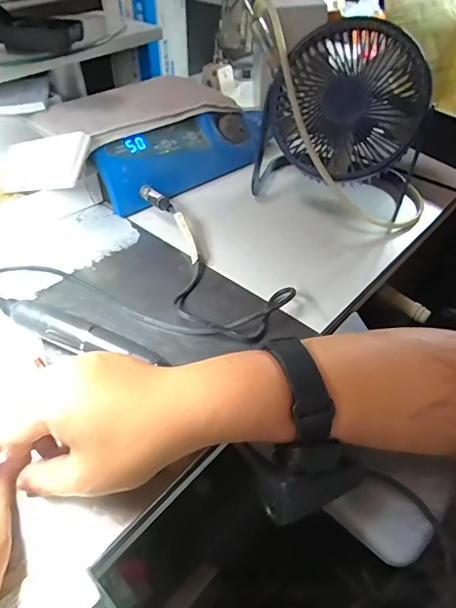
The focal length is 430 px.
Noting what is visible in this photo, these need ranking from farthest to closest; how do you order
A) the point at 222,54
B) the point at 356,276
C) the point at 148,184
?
the point at 222,54 > the point at 148,184 > the point at 356,276

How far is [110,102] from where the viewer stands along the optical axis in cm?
55.5

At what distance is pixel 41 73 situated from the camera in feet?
1.897

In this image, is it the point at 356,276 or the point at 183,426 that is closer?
the point at 183,426

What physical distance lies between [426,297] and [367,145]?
0.591m

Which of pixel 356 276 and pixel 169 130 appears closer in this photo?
pixel 356 276

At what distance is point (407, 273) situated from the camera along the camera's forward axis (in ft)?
3.123

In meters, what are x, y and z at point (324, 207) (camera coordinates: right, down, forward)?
(0.121, -0.120, 0.538)

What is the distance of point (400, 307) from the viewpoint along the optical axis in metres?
0.507

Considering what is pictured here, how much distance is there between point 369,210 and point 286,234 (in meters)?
0.174

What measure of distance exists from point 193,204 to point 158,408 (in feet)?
1.098

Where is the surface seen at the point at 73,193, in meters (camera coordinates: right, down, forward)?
(-0.178, -0.128, 0.498)

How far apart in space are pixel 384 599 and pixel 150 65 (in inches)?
30.39

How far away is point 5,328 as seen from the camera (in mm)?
401

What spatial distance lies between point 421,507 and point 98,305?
12.35 inches

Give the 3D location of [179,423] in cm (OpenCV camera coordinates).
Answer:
(-2.8, 6.8, 24.8)

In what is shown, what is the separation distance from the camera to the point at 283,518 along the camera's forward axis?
10.74 inches

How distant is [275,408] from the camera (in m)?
0.264

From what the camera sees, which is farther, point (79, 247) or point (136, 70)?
point (136, 70)

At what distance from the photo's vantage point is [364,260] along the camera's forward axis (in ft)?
1.484

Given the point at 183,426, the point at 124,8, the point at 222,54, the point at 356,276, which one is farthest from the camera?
the point at 222,54

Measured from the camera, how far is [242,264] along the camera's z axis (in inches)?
17.74

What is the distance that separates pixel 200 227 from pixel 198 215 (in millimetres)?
26
